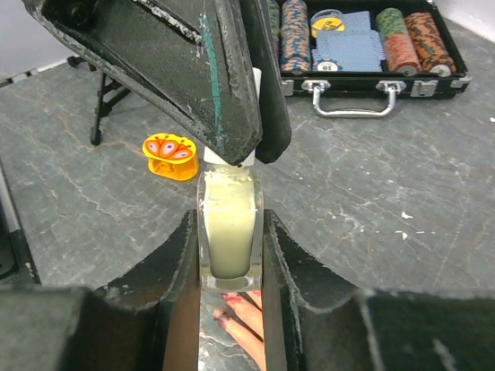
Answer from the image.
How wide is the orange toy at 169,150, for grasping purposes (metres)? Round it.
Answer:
Around 0.06 metres
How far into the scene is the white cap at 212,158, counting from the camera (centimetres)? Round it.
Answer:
Around 12 centimetres
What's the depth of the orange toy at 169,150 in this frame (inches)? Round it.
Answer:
Around 17 inches
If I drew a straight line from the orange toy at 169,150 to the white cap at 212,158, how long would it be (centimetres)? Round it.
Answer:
Around 33 centimetres
